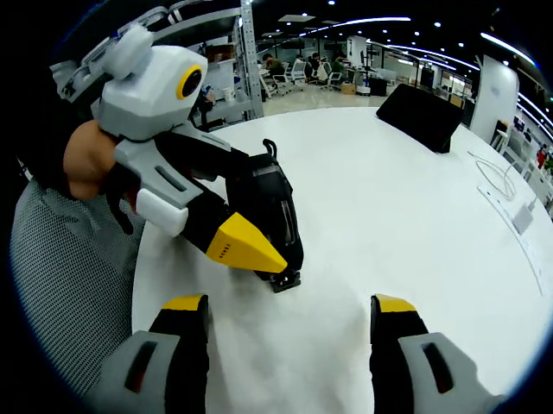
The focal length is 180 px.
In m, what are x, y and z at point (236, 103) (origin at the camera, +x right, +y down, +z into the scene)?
(-0.253, -0.576, 0.833)

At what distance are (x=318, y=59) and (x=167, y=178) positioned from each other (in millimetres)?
5756

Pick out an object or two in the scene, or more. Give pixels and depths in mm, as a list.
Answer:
- black pouch (274,202): 119 mm

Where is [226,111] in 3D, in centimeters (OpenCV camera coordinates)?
(-29.5, -51.9, 81.6)

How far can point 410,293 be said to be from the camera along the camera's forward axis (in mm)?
126

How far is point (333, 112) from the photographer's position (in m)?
0.457

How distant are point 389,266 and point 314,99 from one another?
12.824 feet

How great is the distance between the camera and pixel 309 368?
99mm

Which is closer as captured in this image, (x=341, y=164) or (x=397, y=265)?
(x=397, y=265)

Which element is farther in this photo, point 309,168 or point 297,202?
point 309,168

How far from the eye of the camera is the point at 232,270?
0.165 meters

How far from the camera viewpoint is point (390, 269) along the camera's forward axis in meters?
0.147

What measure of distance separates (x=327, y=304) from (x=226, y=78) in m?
1.236

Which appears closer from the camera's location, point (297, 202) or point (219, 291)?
point (219, 291)

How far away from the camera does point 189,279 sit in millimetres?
160

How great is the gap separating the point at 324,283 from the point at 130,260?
0.255m

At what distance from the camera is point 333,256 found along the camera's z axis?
0.165 meters

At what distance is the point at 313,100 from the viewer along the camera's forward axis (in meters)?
3.167
